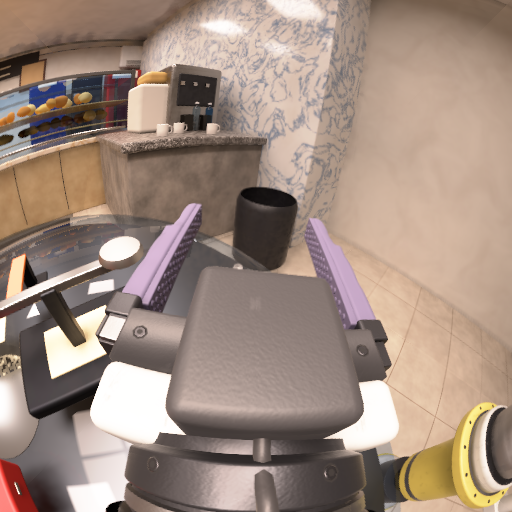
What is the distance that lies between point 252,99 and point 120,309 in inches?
90.22

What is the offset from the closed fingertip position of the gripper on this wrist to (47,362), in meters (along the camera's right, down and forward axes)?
(-0.329, 0.196, 0.045)

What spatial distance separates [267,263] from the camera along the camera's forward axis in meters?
1.719

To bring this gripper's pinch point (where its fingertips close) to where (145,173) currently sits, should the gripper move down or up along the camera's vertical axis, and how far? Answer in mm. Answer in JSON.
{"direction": "up", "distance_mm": 530}

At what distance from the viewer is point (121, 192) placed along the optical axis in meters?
1.517

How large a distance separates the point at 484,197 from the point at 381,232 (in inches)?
45.93

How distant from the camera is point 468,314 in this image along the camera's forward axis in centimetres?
149.1

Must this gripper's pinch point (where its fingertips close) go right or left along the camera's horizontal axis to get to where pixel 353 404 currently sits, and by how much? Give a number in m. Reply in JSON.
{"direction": "right", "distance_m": 0.016}

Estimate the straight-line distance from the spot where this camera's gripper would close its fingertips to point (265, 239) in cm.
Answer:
142.8

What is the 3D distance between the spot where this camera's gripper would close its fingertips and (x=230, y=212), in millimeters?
1972

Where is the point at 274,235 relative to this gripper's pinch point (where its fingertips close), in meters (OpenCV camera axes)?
(0.133, -0.119, 1.413)

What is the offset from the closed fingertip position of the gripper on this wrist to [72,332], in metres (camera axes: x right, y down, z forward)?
(-0.272, 0.141, 0.071)

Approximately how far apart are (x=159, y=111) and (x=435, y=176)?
253.8cm

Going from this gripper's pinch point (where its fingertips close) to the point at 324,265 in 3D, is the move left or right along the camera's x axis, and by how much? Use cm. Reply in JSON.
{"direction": "right", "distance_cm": 4.0}

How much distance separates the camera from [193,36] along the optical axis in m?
1.924

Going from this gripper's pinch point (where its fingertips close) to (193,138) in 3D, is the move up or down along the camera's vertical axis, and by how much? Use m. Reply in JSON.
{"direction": "up", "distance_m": 0.798}

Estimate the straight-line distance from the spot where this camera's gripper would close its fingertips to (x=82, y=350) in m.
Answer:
0.330

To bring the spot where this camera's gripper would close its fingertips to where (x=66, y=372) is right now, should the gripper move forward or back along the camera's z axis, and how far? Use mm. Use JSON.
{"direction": "forward", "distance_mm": 45}

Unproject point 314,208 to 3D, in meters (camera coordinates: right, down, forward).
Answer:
(0.565, -0.459, 2.063)

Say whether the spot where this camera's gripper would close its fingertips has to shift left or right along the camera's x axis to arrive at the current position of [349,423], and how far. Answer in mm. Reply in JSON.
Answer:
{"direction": "right", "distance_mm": 16}
